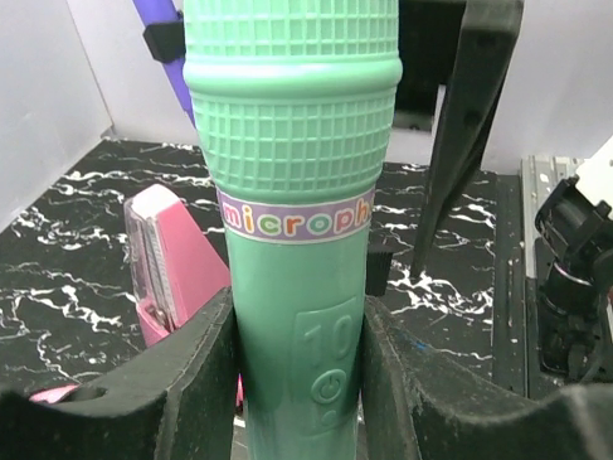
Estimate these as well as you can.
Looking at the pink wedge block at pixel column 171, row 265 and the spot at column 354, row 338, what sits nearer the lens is the spot at column 354, row 338.
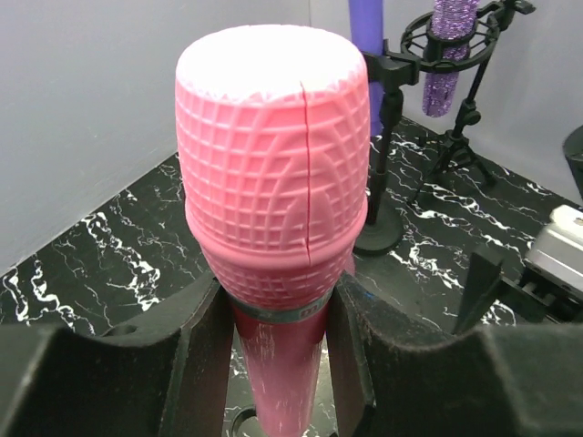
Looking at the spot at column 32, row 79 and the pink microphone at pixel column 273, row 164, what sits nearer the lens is the pink microphone at pixel column 273, row 164.
